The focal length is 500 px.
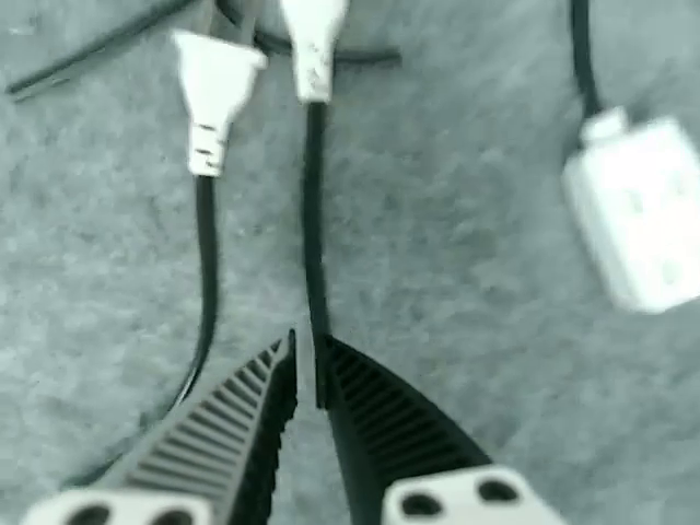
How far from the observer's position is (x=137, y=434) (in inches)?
5.53

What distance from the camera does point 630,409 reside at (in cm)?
14.2

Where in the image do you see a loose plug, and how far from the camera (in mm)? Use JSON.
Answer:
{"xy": [216, 94], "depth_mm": 120}

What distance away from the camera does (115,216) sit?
0.132 m

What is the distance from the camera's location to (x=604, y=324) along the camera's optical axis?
0.449ft

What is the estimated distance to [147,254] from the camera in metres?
0.133

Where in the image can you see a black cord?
(313, 218)

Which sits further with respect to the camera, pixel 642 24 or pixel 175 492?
pixel 642 24

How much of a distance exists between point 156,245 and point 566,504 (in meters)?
0.138

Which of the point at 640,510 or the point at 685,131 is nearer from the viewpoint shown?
the point at 685,131

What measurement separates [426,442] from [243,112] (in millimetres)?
89

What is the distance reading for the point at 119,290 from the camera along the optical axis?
135 mm

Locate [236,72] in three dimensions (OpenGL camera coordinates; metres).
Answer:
(-0.024, 0.044, -0.118)

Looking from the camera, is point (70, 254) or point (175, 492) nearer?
point (175, 492)

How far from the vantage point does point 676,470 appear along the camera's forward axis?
0.484 feet

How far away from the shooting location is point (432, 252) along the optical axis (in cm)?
13.3

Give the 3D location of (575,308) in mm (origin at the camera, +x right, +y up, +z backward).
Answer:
(65, -14, -136)

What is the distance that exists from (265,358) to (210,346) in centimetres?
3.8

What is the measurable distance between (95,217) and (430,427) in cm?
10.1
